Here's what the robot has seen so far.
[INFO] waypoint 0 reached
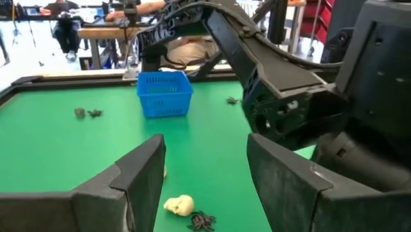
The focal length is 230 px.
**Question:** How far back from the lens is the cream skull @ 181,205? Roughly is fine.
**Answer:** ~269 millimeters.

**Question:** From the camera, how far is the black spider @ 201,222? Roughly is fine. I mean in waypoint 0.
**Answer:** ~260 millimeters.

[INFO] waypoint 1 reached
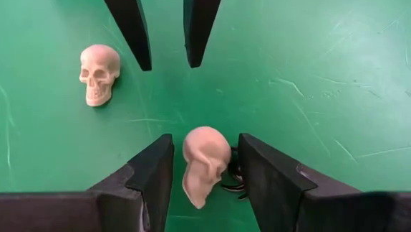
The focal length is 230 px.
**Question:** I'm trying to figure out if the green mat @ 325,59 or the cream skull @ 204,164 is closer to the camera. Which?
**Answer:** The cream skull.

